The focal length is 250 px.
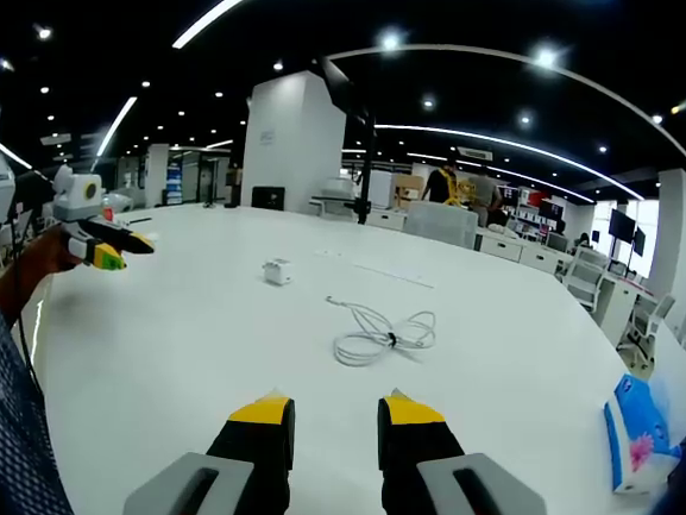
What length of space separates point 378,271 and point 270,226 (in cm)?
54.3

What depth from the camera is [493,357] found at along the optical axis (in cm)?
25.3

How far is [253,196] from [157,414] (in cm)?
329.5

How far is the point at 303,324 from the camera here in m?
0.29

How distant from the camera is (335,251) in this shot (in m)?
0.65

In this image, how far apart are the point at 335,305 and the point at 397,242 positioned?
593 millimetres

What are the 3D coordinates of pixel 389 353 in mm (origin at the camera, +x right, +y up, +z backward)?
(51, -104, -254)

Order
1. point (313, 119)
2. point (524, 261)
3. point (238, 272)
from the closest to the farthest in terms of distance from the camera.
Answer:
point (238, 272) → point (524, 261) → point (313, 119)

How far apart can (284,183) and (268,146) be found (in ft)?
2.11

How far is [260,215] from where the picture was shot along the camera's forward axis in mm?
1183

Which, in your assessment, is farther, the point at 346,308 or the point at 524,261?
the point at 524,261

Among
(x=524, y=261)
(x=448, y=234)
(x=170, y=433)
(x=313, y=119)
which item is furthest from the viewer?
(x=313, y=119)

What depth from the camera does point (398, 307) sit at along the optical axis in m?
0.37

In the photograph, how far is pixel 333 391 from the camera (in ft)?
0.63

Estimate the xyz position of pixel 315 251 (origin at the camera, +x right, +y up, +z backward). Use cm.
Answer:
(-6.8, 1.5, -62.7)

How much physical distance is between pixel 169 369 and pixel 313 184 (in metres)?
3.15

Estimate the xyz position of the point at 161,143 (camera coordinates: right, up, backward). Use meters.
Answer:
(-4.905, 3.245, -5.007)

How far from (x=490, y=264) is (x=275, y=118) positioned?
3.20m

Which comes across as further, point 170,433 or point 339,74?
point 339,74

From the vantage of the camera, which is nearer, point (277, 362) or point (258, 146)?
point (277, 362)

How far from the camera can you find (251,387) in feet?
0.59

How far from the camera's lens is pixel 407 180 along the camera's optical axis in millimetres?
3259

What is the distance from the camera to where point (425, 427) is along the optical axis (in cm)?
7.1
